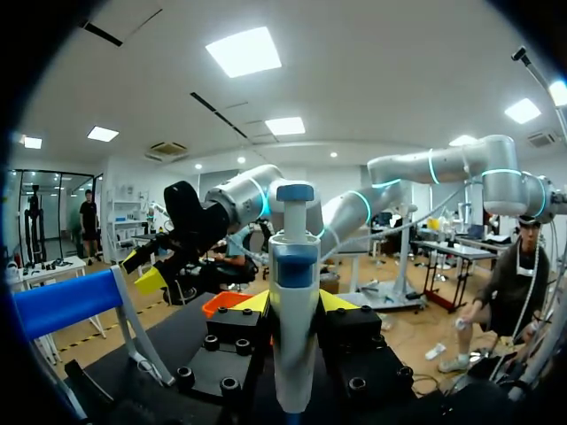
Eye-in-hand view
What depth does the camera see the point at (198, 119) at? Maybe 237.1 cm.
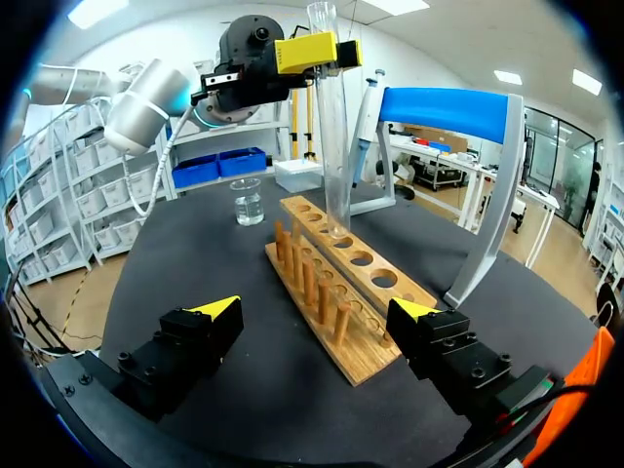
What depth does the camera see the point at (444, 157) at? Maybe 147.2 cm.
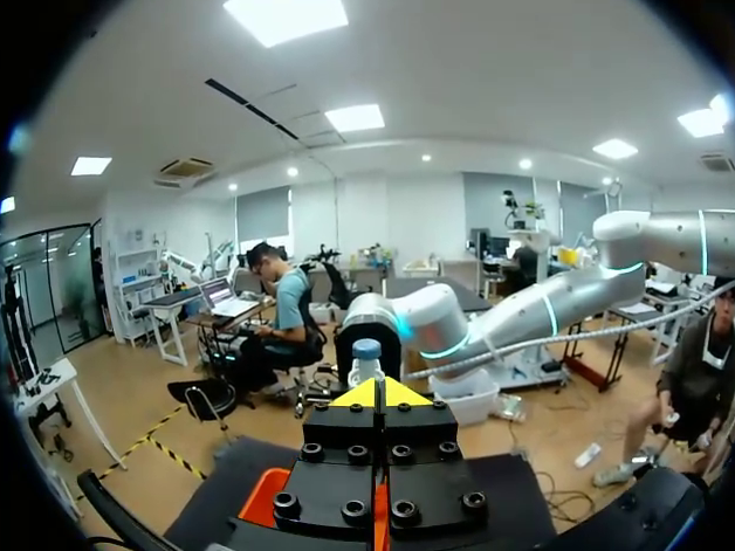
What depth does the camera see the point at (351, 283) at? Maybe 358.6 cm.
